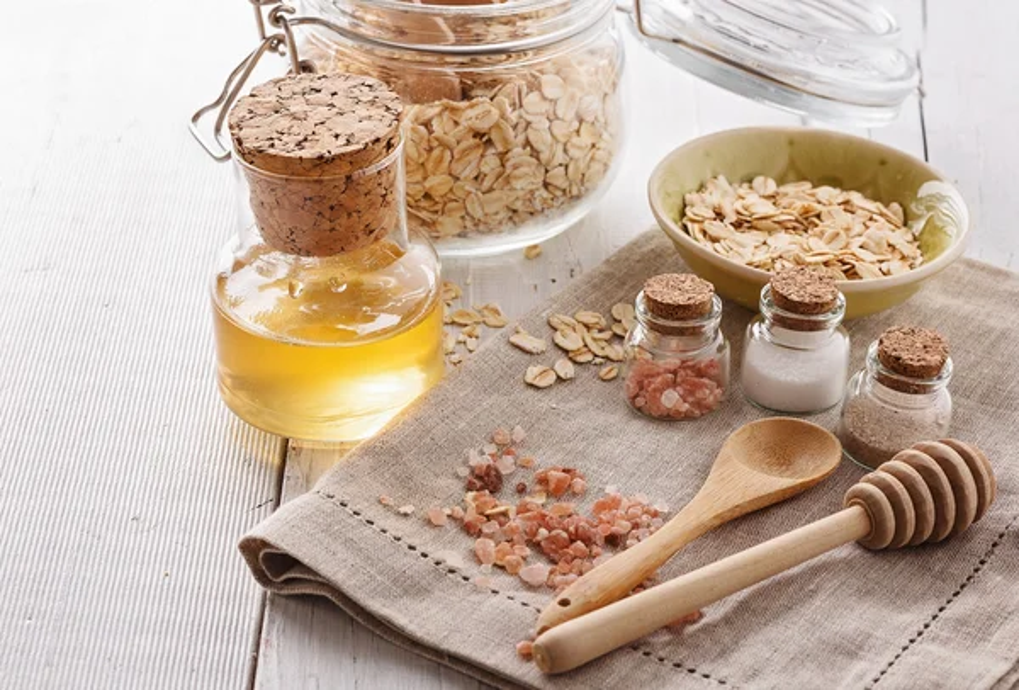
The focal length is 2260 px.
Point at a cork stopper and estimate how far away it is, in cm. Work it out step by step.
Pixel: (320, 160)
Edges: (301, 75), (338, 252)
Apparent size = sqrt((338 - 301)^2 + (252 - 75)^2) = 181 px
Real size ≈ 5.6 cm
Depth = focal length * real size / apparent size = 2260 * 5.6 / 181 = 69.9 cm
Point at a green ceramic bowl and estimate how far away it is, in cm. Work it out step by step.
Pixel: (819, 169)
Edges: (649, 182), (968, 223)
Apparent size = sqrt((968 - 649)^2 + (223 - 182)^2) = 322 px
Real size ≈ 12.0 cm
Depth = focal length * real size / apparent size = 2260 * 12.0 / 322 = 84.2 cm
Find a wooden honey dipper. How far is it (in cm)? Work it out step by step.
Pixel: (866, 520)
Edges: (537, 660), (989, 466)
Apparent size = sqrt((989 - 537)^2 + (660 - 466)^2) = 492 px
Real size ≈ 14.8 cm
Depth = focal length * real size / apparent size = 2260 * 14.8 / 492 = 68.0 cm
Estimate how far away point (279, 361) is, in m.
0.73
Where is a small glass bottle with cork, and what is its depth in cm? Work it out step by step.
Pixel: (325, 264)
Edges: (315, 77), (328, 437)
Apparent size = sqrt((328 - 315)^2 + (437 - 77)^2) = 360 px
Real size ≈ 11.6 cm
Depth = focal length * real size / apparent size = 2260 * 11.6 / 360 = 72.8 cm
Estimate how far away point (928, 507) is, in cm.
68.2
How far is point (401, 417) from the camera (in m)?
0.74
